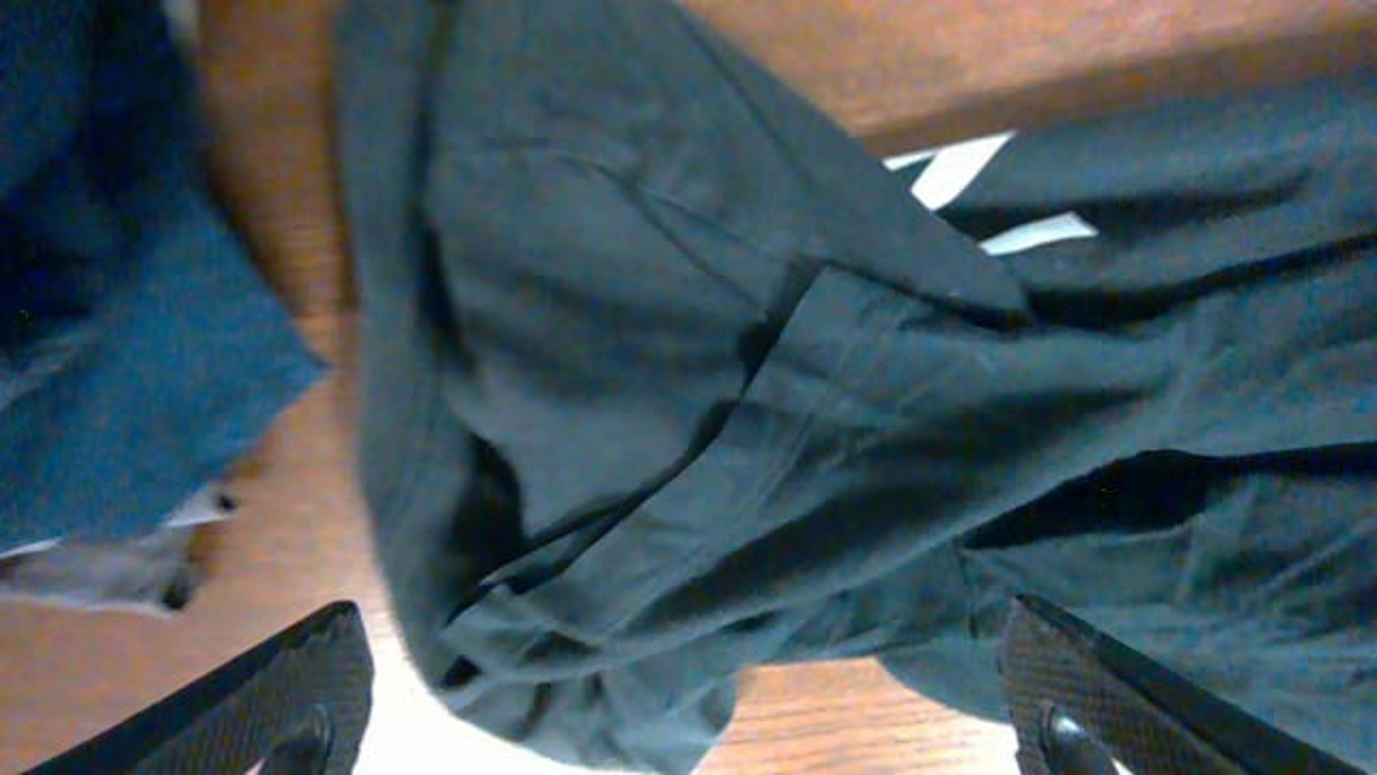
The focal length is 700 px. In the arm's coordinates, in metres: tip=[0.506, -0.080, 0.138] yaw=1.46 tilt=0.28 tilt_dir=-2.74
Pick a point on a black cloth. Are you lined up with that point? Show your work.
Black cloth: pixel (762, 427)
Going straight down, the gripper lands at: (738, 432)
Gap right in the picture ~ 0.006 m
Gap up in the picture ~ 0.001 m
Picture right, in the arm's axes = (cos(yaw), sin(yaw)) = (cos(1.46), sin(1.46)) = (0.111, 0.994)
Picture up, in the arm's axes = (-sin(yaw), cos(yaw)) = (-0.994, 0.111)
Move = gap right * picture right + gap up * picture up = 0.006 * (0.111, 0.994) + 0.001 * (-0.994, 0.111) = (0.000, 0.006) m
Goal = tip + move = (0.506, -0.080) + (0.000, 0.006) = (0.506, -0.074) m
Distance to move = sqrt(0.000**2 + 0.006**2) = 0.006 m
Lined up (within 0.02 m)? 0.006 < 0.02, so yes
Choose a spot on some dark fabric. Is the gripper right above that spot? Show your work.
Dark fabric: pixel (155, 358)
Going straight down, the gripper lands at: (738, 432)
Gap right in the picture ~ -0.155 m
Gap up in the picture ~ 0.020 m
Picture right, in the arm's axes = (cos(yaw), sin(yaw)) = (cos(1.46), sin(1.46)) = (0.111, 0.994)
Picture up, in the arm's axes = (-sin(yaw), cos(yaw)) = (-0.994, 0.111)
Move = gap right * picture right + gap up * picture up = -0.155 * (0.111, 0.994) + 0.020 * (-0.994, 0.111) = (-0.037, -0.152) m
Goal = tip + move = (0.506, -0.080) + (-0.037, -0.152) = (0.469, -0.232) m
Distance to move = sqrt((-0.037)**2 + (-0.152)**2) = 0.156 m
Lined up (within 0.02 m)? 0.156 >= 0.02, so no
